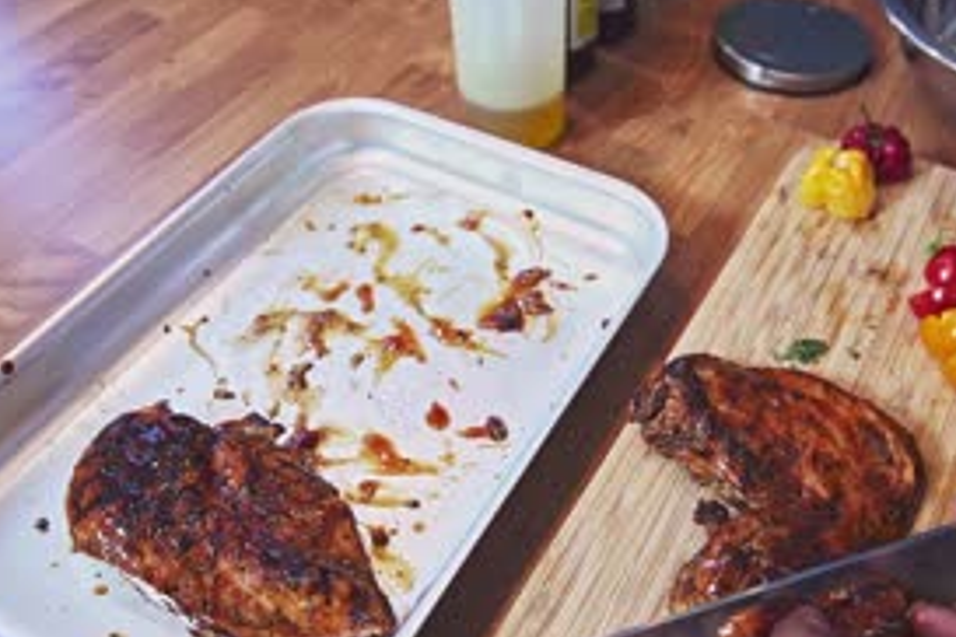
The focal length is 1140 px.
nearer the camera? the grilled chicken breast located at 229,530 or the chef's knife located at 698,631 the chef's knife
